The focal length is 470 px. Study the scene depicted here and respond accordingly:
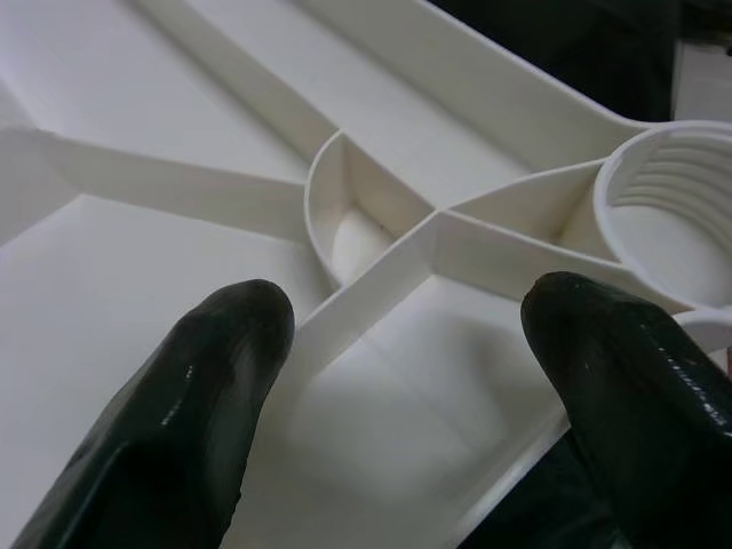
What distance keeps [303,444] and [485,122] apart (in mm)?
113

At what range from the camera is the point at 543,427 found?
97 millimetres

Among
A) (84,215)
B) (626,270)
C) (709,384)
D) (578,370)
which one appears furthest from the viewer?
(84,215)

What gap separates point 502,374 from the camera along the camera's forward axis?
0.12 meters

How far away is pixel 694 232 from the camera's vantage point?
0.12 meters

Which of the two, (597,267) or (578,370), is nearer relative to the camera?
(578,370)

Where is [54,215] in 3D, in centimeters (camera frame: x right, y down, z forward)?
(-10.5, -1.8, 15.1)

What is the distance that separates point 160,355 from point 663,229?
0.411 feet

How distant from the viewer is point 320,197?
0.13m

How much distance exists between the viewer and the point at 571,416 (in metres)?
0.08

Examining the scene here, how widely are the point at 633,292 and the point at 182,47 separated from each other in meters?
0.19

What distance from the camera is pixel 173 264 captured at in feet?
0.46

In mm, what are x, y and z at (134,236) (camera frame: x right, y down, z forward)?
(-76, -11, 147)

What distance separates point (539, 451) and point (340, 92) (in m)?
0.14

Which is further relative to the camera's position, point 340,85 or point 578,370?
point 340,85

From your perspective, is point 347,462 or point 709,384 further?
point 347,462

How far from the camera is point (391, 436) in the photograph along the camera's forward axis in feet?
0.36

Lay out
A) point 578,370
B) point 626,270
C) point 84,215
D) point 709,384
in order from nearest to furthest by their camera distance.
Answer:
point 709,384
point 578,370
point 626,270
point 84,215

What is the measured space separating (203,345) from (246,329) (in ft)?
0.04

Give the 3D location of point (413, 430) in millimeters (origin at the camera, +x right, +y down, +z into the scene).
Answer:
(9, 39, 111)

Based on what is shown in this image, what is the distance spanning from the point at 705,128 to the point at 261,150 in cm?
12.6

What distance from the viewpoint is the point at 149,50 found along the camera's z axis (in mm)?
189

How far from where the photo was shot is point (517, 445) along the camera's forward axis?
105 millimetres
